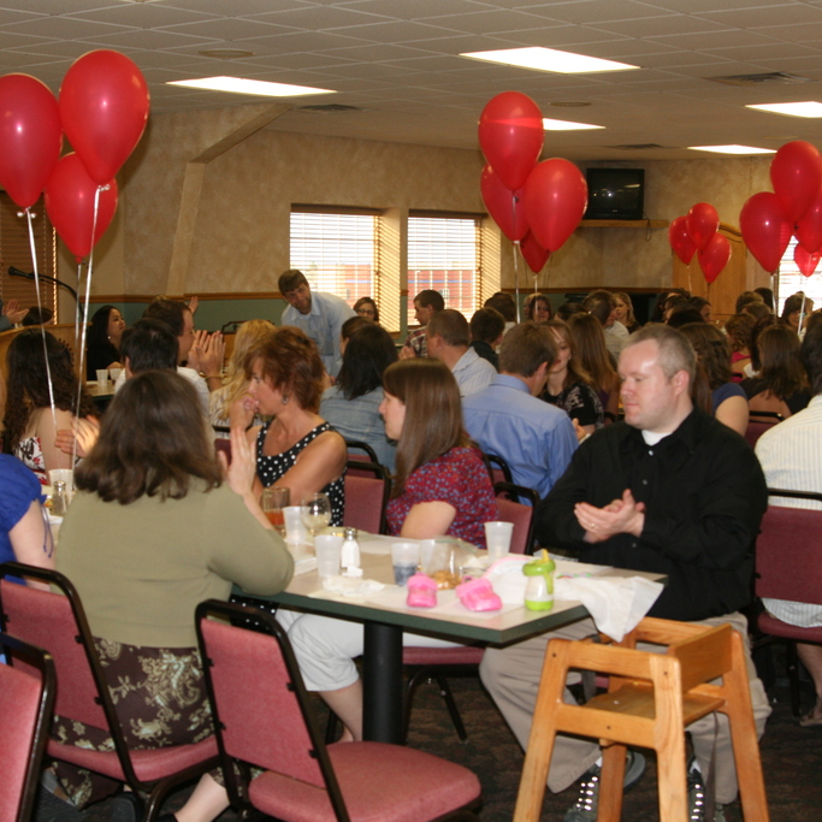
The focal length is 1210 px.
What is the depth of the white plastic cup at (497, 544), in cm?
314.1
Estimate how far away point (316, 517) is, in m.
3.406
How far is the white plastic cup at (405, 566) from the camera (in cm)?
287.7
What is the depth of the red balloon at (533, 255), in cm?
951.6
